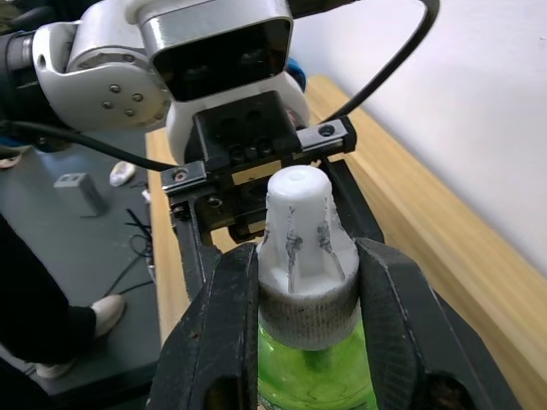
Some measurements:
distant one of the white cap at (298, 244), pixel (508, 314):
pixel (508, 314)
farther from lens, pixel (205, 97) or pixel (450, 230):
pixel (450, 230)
camera depth of pixel (487, 265) (inches):
11.6
distance between the white cap at (298, 244) and pixel (426, 191) (inches):
12.3
sensor-to-pixel (27, 42) distance (inches):
7.9
closer to viewer pixel (426, 191) vs pixel (535, 231):
pixel (535, 231)
est. distance pixel (535, 231) to pixel (450, 230) (inches):
2.4
